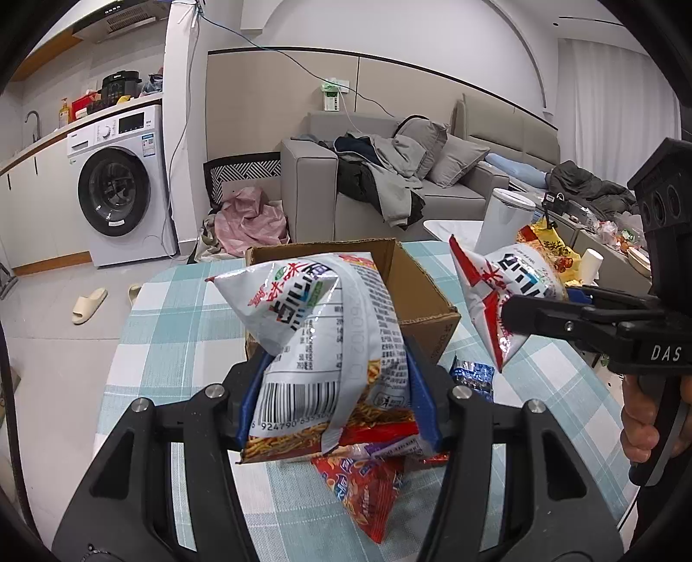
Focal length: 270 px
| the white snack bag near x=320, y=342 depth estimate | 0.09m |
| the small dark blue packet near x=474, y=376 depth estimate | 0.27m |
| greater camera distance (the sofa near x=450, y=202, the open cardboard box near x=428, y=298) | the sofa |
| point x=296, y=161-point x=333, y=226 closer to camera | point x=296, y=161 |
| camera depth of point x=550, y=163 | 2.45m |
